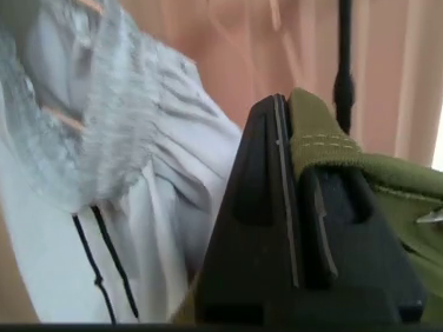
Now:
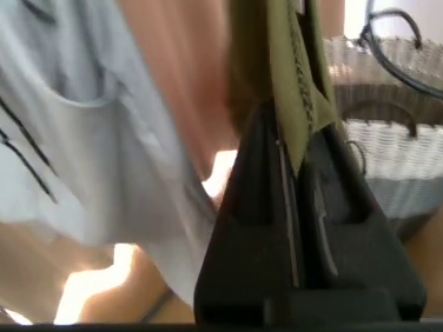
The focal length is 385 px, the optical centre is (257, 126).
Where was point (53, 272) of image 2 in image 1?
out of view
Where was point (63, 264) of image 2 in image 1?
out of view
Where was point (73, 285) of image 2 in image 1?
out of view
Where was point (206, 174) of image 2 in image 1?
hidden
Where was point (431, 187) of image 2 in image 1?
out of view
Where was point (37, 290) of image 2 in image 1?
out of view
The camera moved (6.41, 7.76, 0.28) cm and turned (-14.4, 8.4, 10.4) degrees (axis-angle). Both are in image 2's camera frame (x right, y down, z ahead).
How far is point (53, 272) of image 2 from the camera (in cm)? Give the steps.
Match in image 1: out of view, so can't triangulate
Depth ~ 90.8 cm
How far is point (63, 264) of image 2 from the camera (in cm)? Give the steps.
Match in image 1: out of view, so can't triangulate
Depth ~ 92.2 cm
